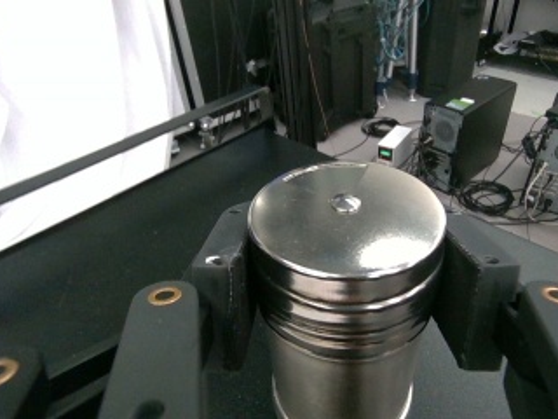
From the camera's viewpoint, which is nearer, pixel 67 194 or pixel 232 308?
pixel 232 308

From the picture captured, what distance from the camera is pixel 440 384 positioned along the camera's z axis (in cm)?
12.7

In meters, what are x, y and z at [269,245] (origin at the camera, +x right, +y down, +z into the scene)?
(-0.002, 0.006, 0.067)

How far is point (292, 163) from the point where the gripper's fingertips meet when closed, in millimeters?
147

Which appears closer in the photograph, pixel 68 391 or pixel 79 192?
pixel 68 391

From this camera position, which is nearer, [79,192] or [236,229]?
[236,229]

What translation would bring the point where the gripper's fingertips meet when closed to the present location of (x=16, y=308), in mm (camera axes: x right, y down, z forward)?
(-135, 39, 68)

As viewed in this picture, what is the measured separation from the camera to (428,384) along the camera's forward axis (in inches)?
5.04

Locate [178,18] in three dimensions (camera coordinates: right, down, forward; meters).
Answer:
(-0.421, -0.810, 1.625)

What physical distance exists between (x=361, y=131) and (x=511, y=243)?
74.56 inches

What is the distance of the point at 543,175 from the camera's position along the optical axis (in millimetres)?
1292

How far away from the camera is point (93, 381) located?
0.07 meters

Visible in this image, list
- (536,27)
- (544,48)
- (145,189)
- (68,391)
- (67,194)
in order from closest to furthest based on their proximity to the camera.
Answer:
(68,391) < (145,189) < (67,194) < (544,48) < (536,27)

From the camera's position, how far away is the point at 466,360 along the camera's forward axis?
73mm

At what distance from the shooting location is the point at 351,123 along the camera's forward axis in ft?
6.71

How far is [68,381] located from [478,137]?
64.23 inches

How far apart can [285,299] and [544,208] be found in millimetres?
1638

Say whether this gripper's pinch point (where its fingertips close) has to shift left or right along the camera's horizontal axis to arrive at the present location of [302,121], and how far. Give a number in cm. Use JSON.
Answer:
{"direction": "right", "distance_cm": 7.4}

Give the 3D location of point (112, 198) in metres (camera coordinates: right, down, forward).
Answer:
(-0.102, -0.007, 0.241)

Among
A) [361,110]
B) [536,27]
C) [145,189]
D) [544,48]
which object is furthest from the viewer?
[536,27]

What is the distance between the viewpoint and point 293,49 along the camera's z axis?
1185mm

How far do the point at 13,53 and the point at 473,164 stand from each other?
1739 mm

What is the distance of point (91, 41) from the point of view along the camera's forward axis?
4.610 ft

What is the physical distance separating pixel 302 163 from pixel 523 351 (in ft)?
0.66

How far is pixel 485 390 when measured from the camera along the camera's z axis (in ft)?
0.41

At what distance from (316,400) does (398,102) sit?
2334 millimetres

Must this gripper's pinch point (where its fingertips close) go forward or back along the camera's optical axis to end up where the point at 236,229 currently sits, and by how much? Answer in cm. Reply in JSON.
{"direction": "back", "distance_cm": 2.9}
